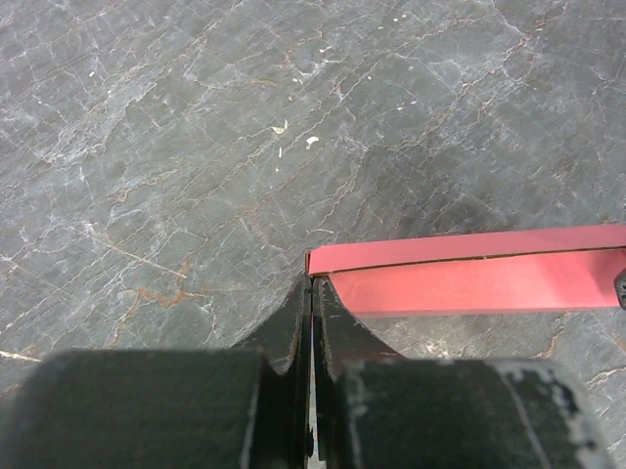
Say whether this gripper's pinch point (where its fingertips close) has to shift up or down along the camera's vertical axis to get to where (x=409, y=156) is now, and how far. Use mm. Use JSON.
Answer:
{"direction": "up", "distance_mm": 71}

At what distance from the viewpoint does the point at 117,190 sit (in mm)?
262

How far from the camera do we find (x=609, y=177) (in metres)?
0.238

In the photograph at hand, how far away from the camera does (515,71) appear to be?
26.4cm

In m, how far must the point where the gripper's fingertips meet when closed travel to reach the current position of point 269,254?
0.096

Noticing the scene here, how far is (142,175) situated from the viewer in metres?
0.264

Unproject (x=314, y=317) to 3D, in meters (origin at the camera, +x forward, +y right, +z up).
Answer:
(0.107, -0.001, -0.023)

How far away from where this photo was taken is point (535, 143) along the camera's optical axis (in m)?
0.248

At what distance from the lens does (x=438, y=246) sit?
0.457ft

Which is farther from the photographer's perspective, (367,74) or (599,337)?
(367,74)

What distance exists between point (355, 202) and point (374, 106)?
0.239ft

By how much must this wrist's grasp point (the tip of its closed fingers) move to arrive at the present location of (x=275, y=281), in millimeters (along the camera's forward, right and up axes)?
(86, -24, -9)

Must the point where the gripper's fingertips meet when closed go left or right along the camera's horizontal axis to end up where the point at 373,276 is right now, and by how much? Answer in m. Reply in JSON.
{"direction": "right", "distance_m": 0.022}

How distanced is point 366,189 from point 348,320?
16.0cm

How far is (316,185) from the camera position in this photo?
251 millimetres

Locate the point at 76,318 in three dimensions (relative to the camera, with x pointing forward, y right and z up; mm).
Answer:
(238, -152, -52)

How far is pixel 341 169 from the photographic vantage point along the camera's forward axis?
9.97 inches

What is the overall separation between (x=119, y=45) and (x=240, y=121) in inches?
4.96

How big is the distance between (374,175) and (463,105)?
0.080 m

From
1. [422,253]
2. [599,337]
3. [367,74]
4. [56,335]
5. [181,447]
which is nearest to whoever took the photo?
[181,447]

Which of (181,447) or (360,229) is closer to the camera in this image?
(181,447)

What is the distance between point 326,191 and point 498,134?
0.120 metres

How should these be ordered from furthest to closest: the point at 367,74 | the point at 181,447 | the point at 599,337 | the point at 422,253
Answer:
the point at 367,74, the point at 599,337, the point at 422,253, the point at 181,447

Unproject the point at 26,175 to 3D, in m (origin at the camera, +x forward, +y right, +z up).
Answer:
(0.271, -0.209, 0.043)

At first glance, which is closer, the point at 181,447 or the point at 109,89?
the point at 181,447

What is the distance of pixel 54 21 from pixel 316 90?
9.06 inches

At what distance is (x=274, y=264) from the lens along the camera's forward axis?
9.38 inches
